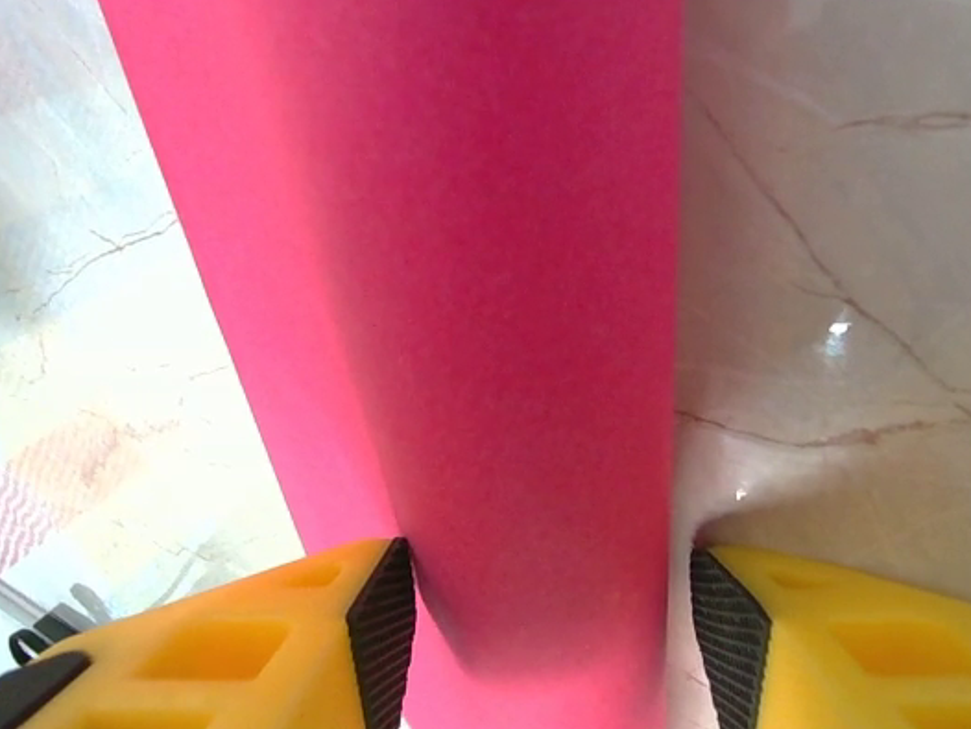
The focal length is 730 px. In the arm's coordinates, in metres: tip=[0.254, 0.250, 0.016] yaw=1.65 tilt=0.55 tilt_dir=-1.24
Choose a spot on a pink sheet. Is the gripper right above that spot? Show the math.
Pink sheet: at (401, 65)
Where the gripper would land: (558, 573)
Error right in the picture ≈ -0.012 m
Error up in the picture ≈ 0.063 m
Picture right, in the arm's axes = (cos(yaw), sin(yaw)) = (cos(1.65), sin(1.65)) = (-0.079, 0.997)
Picture up, in the arm's axes = (-sin(yaw), cos(yaw)) = (-0.997, -0.079)
Move = error right × picture right + error up × picture up = -0.012 × (-0.079, 0.997) + 0.063 × (-0.997, -0.079) = (-0.062, -0.017) m
Target = tip + move = (0.254, 0.250) + (-0.062, -0.017) = (0.192, 0.233) m
Distance to move = √((-0.062)² + (-0.017)²) = 0.064 m
Lined up (within 0.02 m)? 0.064 ≥ 0.02, so no
